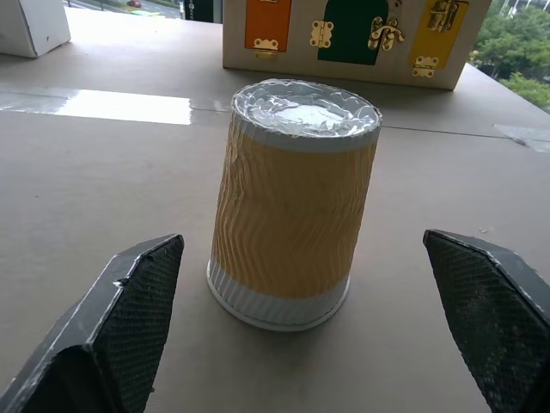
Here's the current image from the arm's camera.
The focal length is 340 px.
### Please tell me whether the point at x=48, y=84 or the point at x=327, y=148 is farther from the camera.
the point at x=48, y=84

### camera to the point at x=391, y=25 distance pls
15.2 in

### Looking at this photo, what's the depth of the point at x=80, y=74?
14.3 in

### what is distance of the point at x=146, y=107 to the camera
12.1 in

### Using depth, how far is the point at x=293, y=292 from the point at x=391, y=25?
14.6 in

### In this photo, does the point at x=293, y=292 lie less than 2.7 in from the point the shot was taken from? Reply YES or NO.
NO

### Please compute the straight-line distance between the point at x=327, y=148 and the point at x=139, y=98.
10.7 in

